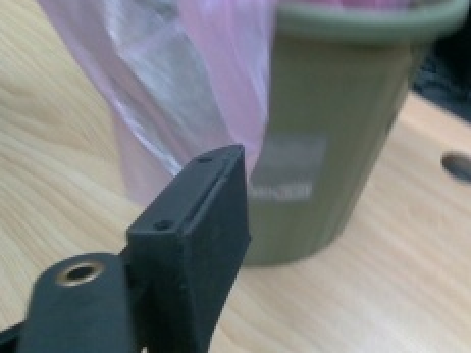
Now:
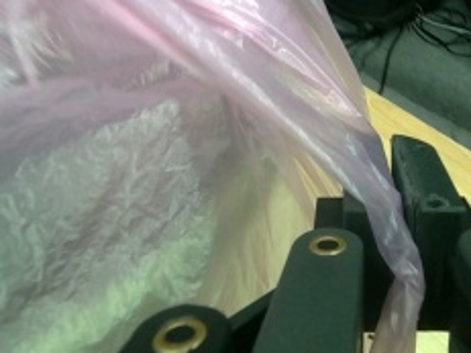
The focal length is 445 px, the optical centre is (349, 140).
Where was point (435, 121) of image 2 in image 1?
hidden
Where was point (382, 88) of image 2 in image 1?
hidden
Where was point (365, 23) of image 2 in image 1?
hidden
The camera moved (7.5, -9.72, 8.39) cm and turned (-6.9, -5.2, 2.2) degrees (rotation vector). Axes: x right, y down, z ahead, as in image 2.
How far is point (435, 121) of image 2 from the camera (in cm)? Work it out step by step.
In image 1: hidden, so can't triangulate
Depth ≈ 148.3 cm
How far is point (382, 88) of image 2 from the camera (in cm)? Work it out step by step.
In image 1: hidden, so can't triangulate
Depth ≈ 155.7 cm
